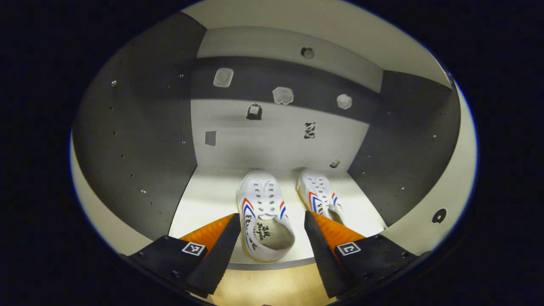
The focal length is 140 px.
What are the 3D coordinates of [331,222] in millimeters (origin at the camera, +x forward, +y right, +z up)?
(116, 61, -80)

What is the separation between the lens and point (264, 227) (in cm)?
21.8

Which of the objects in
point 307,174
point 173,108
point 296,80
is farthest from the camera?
point 307,174

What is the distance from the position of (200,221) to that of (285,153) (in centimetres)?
29.2

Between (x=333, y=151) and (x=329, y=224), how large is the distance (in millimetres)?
340

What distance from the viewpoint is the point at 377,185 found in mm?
324

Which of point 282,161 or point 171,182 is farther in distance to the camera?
point 282,161

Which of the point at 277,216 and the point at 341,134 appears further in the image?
the point at 341,134

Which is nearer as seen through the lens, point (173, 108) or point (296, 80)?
point (173, 108)

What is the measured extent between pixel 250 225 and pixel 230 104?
0.27m

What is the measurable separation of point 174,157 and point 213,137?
0.12 metres

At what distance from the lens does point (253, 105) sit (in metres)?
0.28

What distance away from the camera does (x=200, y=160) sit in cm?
34.2

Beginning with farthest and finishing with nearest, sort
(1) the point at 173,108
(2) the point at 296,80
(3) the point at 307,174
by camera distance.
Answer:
(3) the point at 307,174
(2) the point at 296,80
(1) the point at 173,108

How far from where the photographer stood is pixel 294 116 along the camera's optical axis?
0.31 m

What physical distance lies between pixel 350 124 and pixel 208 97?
0.39 m

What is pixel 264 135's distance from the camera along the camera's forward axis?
336 millimetres

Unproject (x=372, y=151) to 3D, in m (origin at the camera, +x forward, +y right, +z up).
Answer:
(0.365, 0.330, 0.012)

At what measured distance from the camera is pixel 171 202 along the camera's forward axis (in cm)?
19.4

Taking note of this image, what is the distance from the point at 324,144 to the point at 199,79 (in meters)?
0.39

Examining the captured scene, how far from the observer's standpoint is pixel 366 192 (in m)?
0.36

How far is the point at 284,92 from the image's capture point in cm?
27.2

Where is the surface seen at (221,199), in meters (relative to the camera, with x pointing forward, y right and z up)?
(0.274, -0.116, -0.113)
